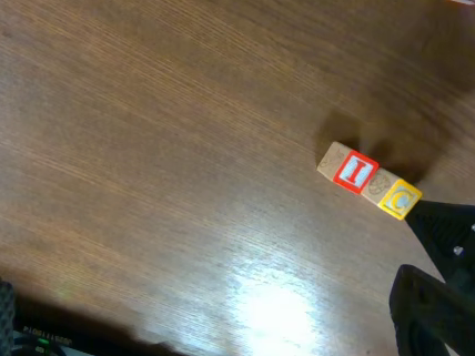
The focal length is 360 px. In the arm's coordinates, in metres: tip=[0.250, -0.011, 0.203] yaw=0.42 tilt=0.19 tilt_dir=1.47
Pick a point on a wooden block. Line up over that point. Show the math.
Wooden block: pixel (347, 166)
Where the gripper would land: (165, 133)
Gap right in the picture ~ 0.147 m
Gap up in the picture ~ -0.022 m
Picture right, in the arm's axes = (cos(yaw), sin(yaw)) = (cos(0.42), sin(0.42)) = (0.913, 0.408)
Picture up, in the arm's axes = (-sin(yaw), cos(yaw)) = (-0.408, 0.913)
Move = gap right * picture right + gap up * picture up = 0.147 * (0.913, 0.408) + (-0.022) * (-0.408, 0.913) = (0.143, 0.040) m
New position = tip + move = (0.250, -0.011) + (0.143, 0.040) = (0.393, 0.029) m
Length of the move = sqrt(0.143**2 + 0.040**2) = 0.148 m
Lined up before moving (within 0.02 m)? 0.148 >= 0.02, so no
